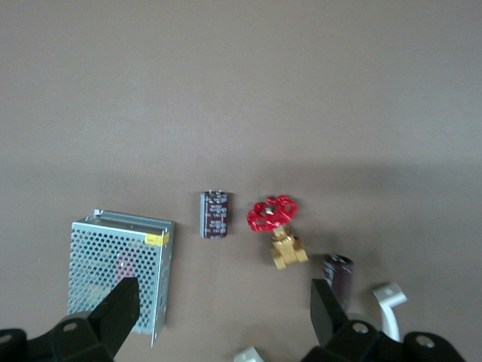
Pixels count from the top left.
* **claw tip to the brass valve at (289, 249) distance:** 14.7 centimeters.
